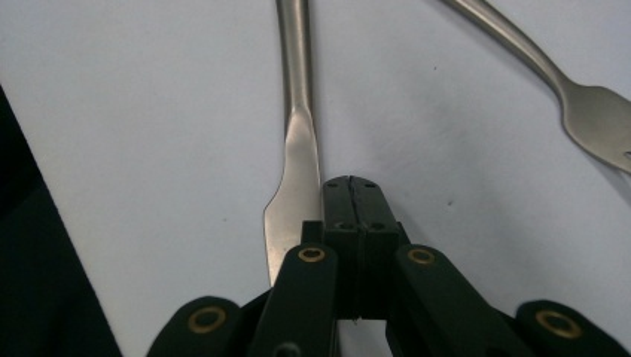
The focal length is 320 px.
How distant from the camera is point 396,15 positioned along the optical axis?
0.119 m

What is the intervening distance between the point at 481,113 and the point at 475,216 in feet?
0.118

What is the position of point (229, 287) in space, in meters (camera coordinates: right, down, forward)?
(-0.028, 0.036, 0.108)

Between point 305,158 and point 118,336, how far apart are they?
88 mm

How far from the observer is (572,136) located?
4.21 inches

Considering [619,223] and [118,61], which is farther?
[118,61]

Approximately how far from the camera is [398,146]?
0.112 metres

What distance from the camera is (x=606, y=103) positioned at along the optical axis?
0.108 m

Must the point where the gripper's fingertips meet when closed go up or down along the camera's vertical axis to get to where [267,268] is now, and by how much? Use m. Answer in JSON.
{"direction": "down", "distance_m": 0.021}

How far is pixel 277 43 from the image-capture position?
0.121 meters

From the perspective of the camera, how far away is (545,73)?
11.2cm

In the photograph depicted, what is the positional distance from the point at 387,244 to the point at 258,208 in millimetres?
53

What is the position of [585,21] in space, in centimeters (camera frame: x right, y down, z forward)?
(9.7, -5.7, 11.5)

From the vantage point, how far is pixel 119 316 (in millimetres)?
109

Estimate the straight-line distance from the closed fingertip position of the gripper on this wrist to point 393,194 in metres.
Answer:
0.018

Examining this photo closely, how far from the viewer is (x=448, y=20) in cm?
11.8

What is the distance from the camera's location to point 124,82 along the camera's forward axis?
0.122m

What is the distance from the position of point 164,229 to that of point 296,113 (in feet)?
0.203

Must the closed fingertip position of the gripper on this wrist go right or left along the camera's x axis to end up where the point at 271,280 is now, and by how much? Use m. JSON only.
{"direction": "left", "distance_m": 0.023}

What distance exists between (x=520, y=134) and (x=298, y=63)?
0.268 ft

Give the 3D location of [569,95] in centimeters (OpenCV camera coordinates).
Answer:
(8.7, -2.9, 11.0)

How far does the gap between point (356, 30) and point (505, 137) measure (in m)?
0.065

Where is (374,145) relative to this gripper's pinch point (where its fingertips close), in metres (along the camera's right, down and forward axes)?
(0.012, -0.020, 0.000)

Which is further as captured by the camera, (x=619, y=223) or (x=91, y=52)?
(x=91, y=52)
